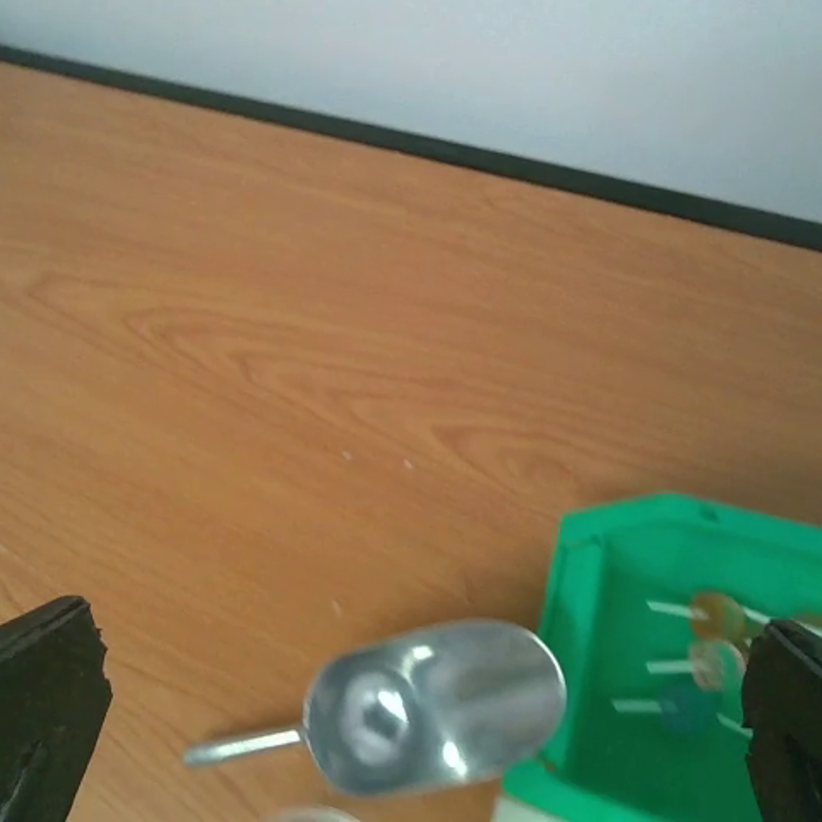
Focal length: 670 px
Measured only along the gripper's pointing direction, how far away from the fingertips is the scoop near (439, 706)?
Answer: 0.129m.
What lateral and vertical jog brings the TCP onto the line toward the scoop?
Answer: 0.004m to the right / 0.164m down.
